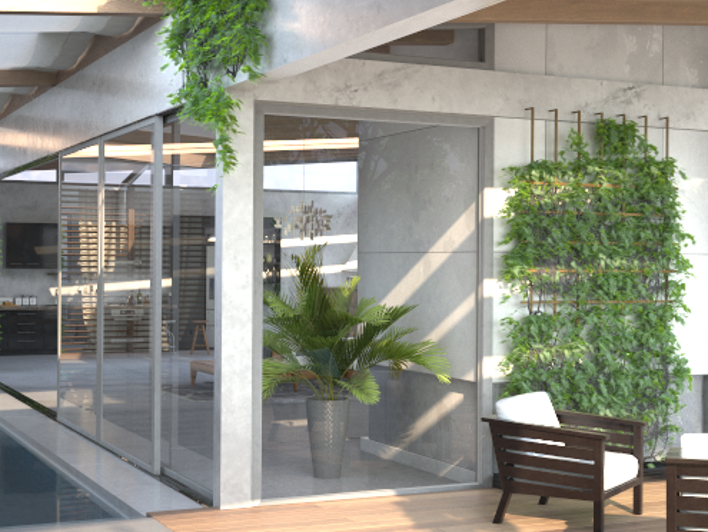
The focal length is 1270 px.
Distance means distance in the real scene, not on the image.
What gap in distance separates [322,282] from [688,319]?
3088mm

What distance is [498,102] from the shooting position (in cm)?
903

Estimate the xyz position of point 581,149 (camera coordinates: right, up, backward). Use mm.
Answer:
(1645, 843, -9127)

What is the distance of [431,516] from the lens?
26.1 feet

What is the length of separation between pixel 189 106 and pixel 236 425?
2.07 metres

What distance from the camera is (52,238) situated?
2249 centimetres

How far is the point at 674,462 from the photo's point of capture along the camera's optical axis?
6161 millimetres

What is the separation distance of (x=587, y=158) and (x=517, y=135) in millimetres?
539

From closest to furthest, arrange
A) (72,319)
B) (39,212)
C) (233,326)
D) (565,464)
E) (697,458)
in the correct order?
(697,458)
(565,464)
(233,326)
(72,319)
(39,212)

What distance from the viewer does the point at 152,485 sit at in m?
9.24

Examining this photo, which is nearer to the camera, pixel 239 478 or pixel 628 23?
pixel 239 478

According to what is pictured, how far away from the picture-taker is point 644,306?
9.45m

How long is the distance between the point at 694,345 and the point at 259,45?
4424 millimetres

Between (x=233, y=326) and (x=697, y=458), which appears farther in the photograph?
(x=233, y=326)

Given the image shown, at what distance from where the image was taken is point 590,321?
9046 millimetres

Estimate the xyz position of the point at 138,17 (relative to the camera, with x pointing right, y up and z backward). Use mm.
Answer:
(-1706, 1963, -10084)

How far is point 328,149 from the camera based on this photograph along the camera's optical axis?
8556 mm

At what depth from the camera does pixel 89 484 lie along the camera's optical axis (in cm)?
956

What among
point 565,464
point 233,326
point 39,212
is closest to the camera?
point 565,464

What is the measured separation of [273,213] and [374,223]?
28.8 inches

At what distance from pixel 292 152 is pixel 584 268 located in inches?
92.6

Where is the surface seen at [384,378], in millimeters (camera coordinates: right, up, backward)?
(208, -773, -8729)

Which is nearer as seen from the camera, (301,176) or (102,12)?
(301,176)
